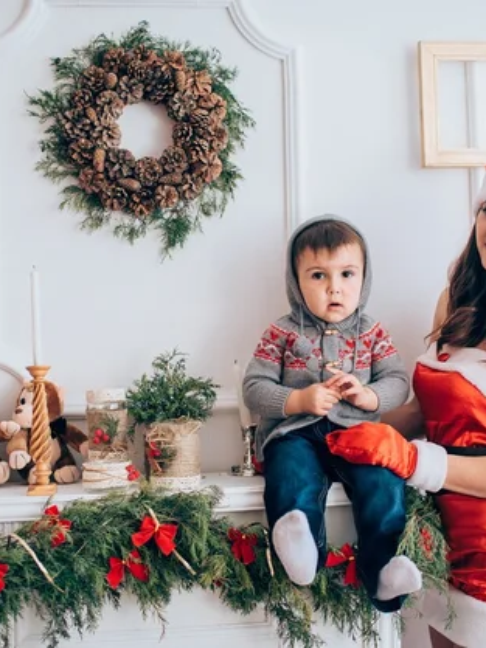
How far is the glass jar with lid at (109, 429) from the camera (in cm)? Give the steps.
Edges: (106, 388), (108, 460)
True span ≈ 19.3 cm
Span in pixels = √((108 − 106)² + (460 − 388)²) = 72 px
Focal length ≈ 730 px
Depth = focal length × true span / span in pixels = 730 × 19.3 / 72 = 195.7 cm
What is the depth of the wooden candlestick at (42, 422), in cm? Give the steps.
Edges: (41, 364), (41, 495)
True span ≈ 33.7 cm
Span in pixels = 495 − 364 = 131 px
Depth = focal length × true span / span in pixels = 730 × 33.7 / 131 = 187.8 cm
